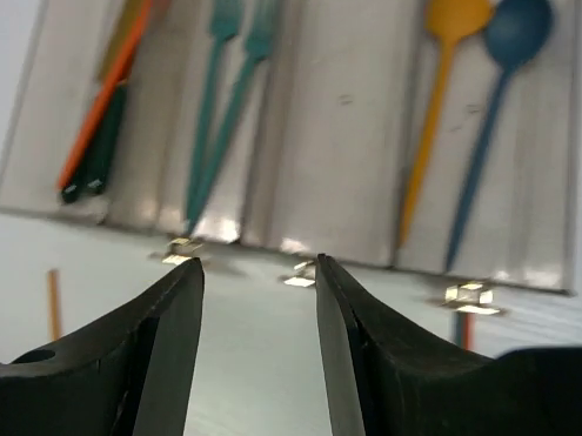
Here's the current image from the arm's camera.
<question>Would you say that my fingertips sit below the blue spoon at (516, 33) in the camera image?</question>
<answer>Yes.</answer>
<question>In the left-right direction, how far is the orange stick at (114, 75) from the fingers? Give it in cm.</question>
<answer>Roughly 10.8 centimetres to the left.</answer>
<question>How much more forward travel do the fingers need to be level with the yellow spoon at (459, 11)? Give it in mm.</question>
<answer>Roughly 196 millimetres ahead of the tips.</answer>
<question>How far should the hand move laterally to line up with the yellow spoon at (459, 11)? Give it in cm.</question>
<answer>Around 12.0 centimetres to the right.</answer>
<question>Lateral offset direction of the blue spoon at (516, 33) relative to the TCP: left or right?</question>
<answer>I'm going with right.</answer>
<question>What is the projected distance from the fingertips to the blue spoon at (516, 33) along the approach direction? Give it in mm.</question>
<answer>171 millimetres along the approach axis.</answer>
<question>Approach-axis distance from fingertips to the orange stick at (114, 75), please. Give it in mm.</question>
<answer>Still 202 millimetres.</answer>
